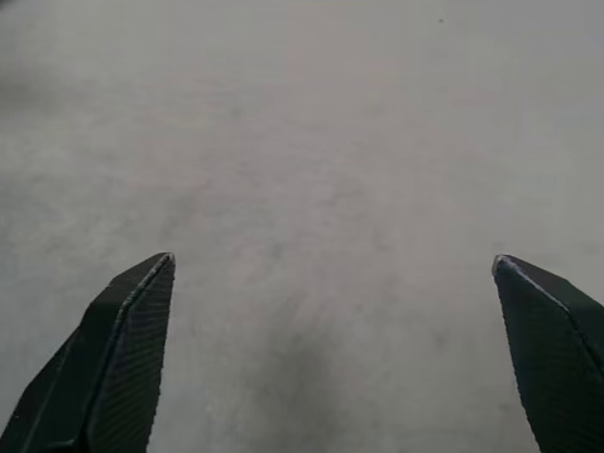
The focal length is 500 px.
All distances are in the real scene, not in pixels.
- Judging from the image, how far is the spot at (278, 374) from the spot at (423, 131)?
- 0.110 m
- Judging from the image, how far is the spot at (118, 172) from the spot at (253, 91)?
- 0.068 m
- Judging from the image, how far is the spot at (210, 153) from the spot at (23, 189)?
- 0.070 m
- Camera-to-spot at (278, 374) range?
- 0.137 m
- What's the z-distance of the spot at (356, 437) from the camera?
- 0.127 m
- What's the z-distance of the spot at (210, 153) from the camera?
- 0.190 m
- The spot at (253, 91) is further than the spot at (118, 172) by how much?
- 0.030 m
